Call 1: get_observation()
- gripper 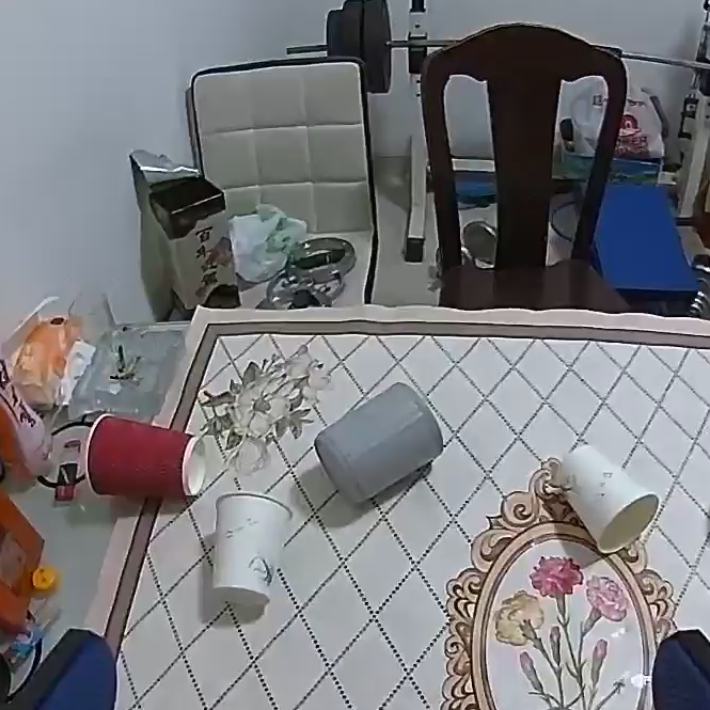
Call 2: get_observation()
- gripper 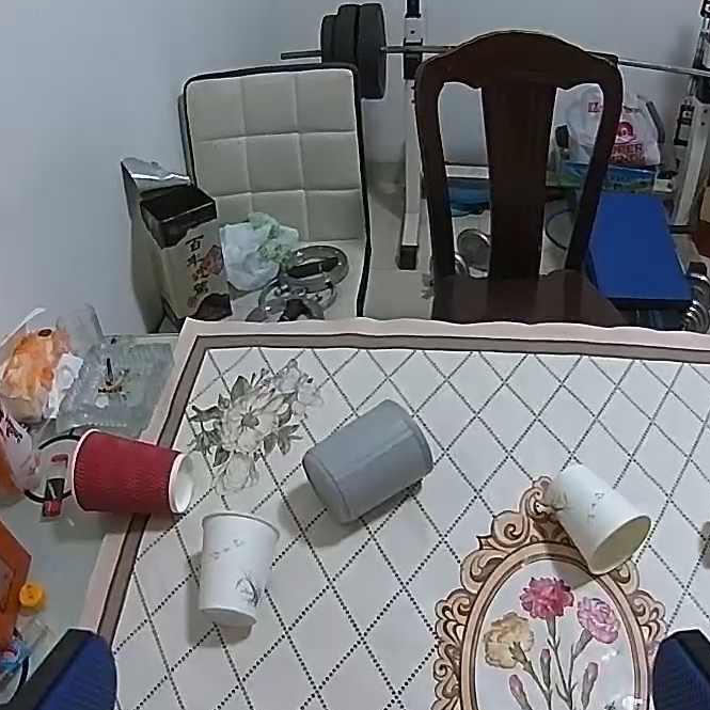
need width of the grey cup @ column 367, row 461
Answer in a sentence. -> The width across the grey cup @ column 367, row 461 works out to 118 mm.
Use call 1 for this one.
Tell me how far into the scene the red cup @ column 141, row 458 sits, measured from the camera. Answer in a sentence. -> Along the camera's viewing axis, the red cup @ column 141, row 458 is 626 mm out.
